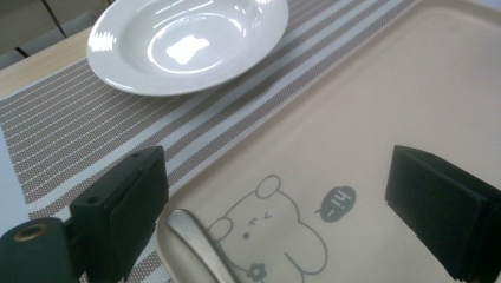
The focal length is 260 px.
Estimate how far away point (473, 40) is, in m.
0.25
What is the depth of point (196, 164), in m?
0.21
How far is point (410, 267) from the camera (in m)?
0.16
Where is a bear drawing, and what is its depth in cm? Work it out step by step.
Position in the image: (260, 235)
Endpoints: (231, 267), (301, 219)
Apparent span = sqrt((301 - 231)^2 + (267 - 219)^2) = 85 px
Actual span: about 5.7 cm
Depth = focal length * actual span / apparent span = 260 * 5.7 / 85 = 17.4 cm
